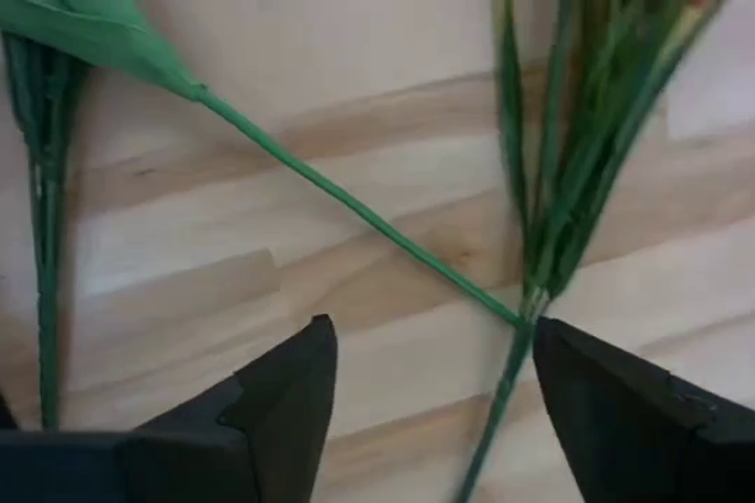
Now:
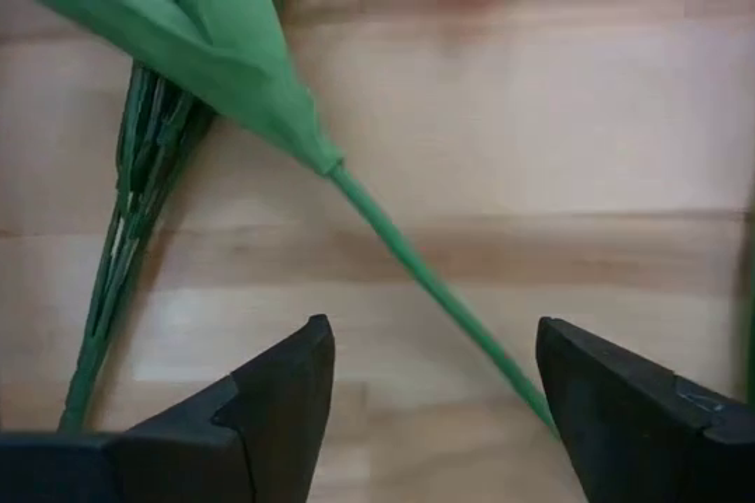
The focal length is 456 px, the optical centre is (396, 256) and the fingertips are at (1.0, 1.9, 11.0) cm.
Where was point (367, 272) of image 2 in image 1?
[247, 168]
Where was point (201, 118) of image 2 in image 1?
[77, 71]
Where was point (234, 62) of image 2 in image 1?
[100, 22]
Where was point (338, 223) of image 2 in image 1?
[215, 136]
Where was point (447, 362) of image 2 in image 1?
[324, 219]
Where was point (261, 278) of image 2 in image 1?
[165, 191]
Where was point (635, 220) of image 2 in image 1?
[426, 91]
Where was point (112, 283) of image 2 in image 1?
[48, 219]
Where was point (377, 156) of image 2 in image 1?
[231, 78]
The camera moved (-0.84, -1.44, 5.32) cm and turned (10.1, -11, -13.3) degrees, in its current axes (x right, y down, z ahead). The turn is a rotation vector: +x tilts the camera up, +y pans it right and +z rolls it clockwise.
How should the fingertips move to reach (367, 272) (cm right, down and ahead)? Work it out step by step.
Match in image 1: (247, 168)
Lens distortion: small
With the camera's turn undone = (247, 168) rotated by (-10.1, 11, 13.3) degrees = (354, 231)
Parallax in y = 231 - 272 = -41 px
Pixels from centre = 231 - 256 = -25 px
Depth = (focal length * move down - pixels from centre * move ahead) / parallax = (456 * (-1.44) - (-25) * 5.32) / (-41) = (-656.64 - (-133)) / (-41) = -523.64 / (-41) = 12.8 cm
Right of the camera = (x - centre x) * depth / focal length = (367 - 396) * 12.8 / 456 = -0.8 cm
Down from the camera = (y - centre y) * depth / focal length = (272 - 256) * 12.8 / 456 = 0.4 cm
Offset = (right, down, depth) - fingertips = (-0.8, 0.4, 12.8) - (1.0, 1.9, 11.0) = (-1.8, -1.5, 1.8) cm
Is that point where the fingertips would close? no
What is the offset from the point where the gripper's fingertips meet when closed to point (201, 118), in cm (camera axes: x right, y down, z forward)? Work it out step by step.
Match in image 1: (77, 71)
Lens distortion: small
With the camera's turn undone = (77, 71) rotated by (-10.1, 11, 13.3) degrees = (240, 123)
Parallax in x = 240 - 201 = 39 px
Pixels from centre = 240 - 396 = -156 px
Depth = (focal length * move right - pixels from centre * move ahead) / parallax = (456 * (-0.84) - (-156) * 5.32) / 39 = (-383.04 - (-829.92)) / 39 = 446.88 / 39 = 11.5 cm
Right of the camera = (x - centre x) * depth / focal length = (201 - 396) * 11.5 / 456 = -4.9 cm
Down from the camera = (y - centre y) * depth / focal length = (118 - 256) * 11.5 / 456 = -3.5 cm
Offset = (right, down, depth) - fingertips = (-4.9, -3.5, 11.5) - (1.0, 1.9, 11.0) = (-5.9, -5.4, 0.5) cm
Is that point where the fingertips would close? no
